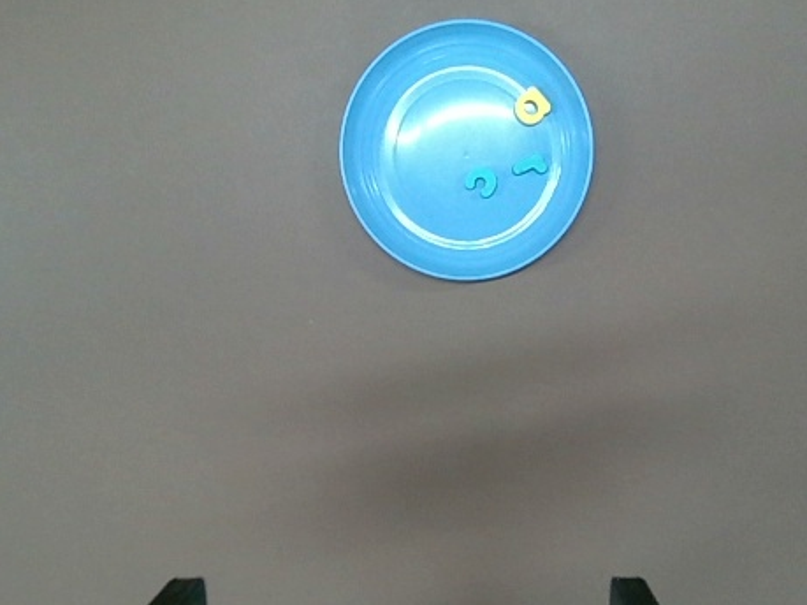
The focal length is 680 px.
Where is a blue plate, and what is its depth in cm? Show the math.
Pixel: (431, 169)
Endpoints: (465, 20), (465, 280)
Size in pixels = 280 - 20 = 260 px
Real size ≈ 19.8 cm
Depth = focal length * real size / size in pixels = 680 * 19.8 / 260 = 51.8 cm
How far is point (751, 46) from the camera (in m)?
0.532
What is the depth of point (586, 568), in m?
0.622
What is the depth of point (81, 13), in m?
0.537
